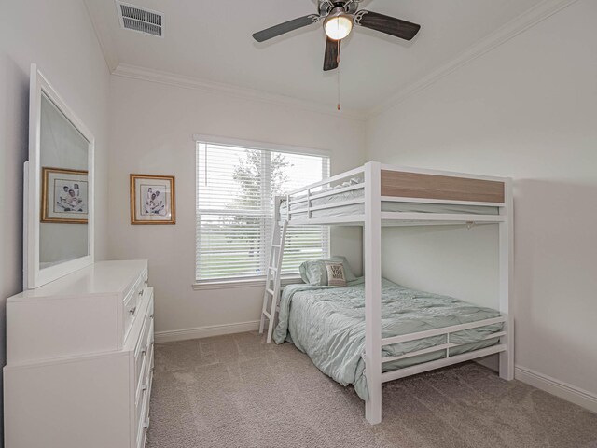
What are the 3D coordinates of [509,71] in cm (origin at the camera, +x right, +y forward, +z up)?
(167, 236, 120)

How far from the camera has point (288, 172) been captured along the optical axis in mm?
3643

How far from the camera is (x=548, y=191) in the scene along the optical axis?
2125 millimetres

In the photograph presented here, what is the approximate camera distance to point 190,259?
316 cm

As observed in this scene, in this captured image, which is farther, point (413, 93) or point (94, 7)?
point (413, 93)

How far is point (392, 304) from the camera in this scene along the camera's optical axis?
8.55ft

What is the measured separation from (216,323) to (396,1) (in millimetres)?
3291

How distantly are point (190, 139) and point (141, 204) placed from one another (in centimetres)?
84

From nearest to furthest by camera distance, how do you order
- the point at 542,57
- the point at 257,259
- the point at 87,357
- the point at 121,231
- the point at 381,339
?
the point at 87,357, the point at 381,339, the point at 542,57, the point at 121,231, the point at 257,259

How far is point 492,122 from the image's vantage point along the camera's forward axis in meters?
2.50

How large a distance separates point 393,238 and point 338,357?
76.5 inches

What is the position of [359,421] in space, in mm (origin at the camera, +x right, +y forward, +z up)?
(368, 1800, -1189)

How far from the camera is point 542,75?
215cm

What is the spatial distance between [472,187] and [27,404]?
258cm

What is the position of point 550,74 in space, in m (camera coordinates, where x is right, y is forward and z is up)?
(1.78, 2.11, 1.06)

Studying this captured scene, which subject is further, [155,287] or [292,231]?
[292,231]

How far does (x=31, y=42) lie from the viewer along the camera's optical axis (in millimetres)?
1298

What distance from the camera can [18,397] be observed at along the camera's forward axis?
1025mm

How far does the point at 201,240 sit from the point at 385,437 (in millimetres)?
2434

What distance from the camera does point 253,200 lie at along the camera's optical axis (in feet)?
11.5

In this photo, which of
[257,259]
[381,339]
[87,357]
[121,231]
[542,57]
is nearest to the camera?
[87,357]

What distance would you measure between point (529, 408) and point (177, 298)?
3013mm

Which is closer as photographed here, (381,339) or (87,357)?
(87,357)
